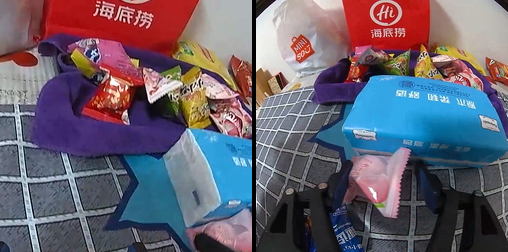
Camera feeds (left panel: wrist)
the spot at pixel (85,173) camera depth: 0.224 meters
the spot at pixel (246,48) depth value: 0.635 meters
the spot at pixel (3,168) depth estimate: 0.193 meters
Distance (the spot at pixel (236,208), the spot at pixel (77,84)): 0.206 meters
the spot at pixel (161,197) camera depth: 0.242 meters
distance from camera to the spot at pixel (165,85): 0.258 meters
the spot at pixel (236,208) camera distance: 0.211 meters
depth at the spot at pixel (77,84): 0.273 meters
